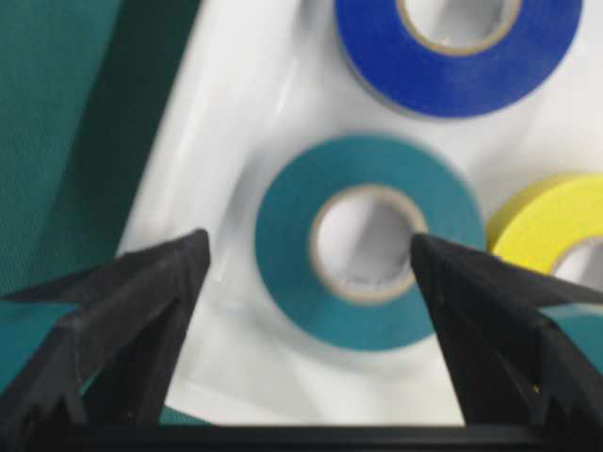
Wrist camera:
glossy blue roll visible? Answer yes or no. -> Yes
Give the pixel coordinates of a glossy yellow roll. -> <547, 221>
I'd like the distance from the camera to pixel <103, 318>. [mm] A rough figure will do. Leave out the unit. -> 104
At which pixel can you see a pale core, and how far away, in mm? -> <368, 244>, 204 mm
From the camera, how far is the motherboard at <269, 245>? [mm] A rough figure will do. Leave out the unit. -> Not in frame
